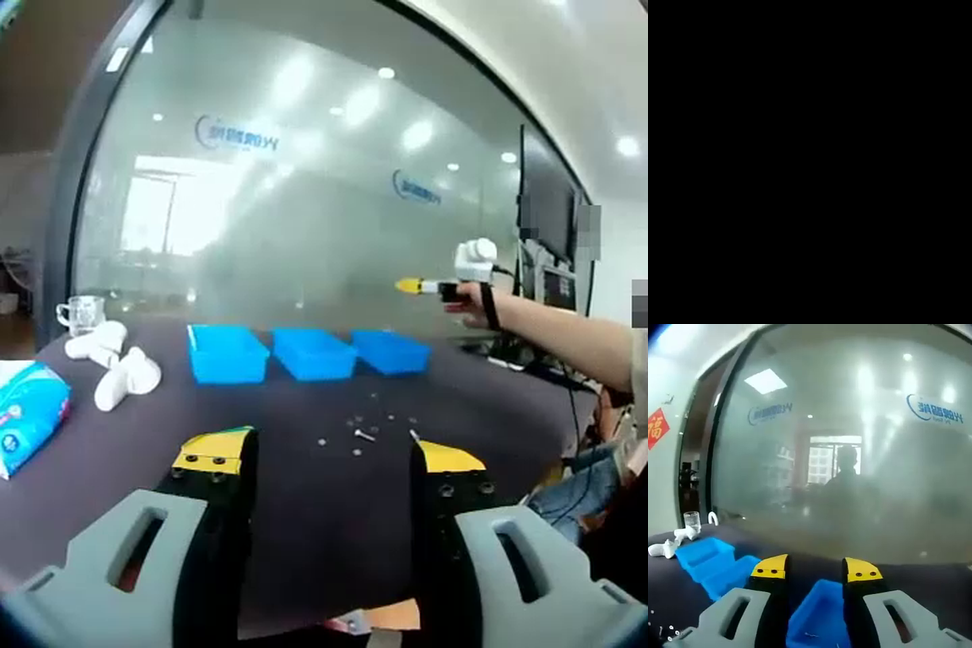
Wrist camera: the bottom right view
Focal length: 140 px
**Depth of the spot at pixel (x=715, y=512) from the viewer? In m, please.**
0.706 metres

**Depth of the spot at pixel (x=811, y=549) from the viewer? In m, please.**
0.472 metres

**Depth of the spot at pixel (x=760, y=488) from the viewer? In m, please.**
0.546 metres

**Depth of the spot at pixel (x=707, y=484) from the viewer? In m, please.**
0.667 metres

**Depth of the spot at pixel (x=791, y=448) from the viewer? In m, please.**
0.481 metres

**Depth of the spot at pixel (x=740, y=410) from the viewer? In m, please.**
0.598 metres

